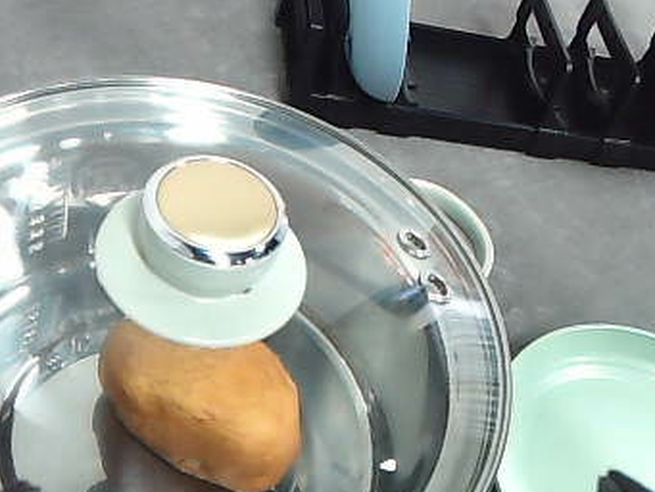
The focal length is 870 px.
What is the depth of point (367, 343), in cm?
41.3
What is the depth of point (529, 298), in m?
0.57
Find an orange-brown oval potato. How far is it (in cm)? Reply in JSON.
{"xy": [216, 410], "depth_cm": 33.8}
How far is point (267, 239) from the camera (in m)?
0.27
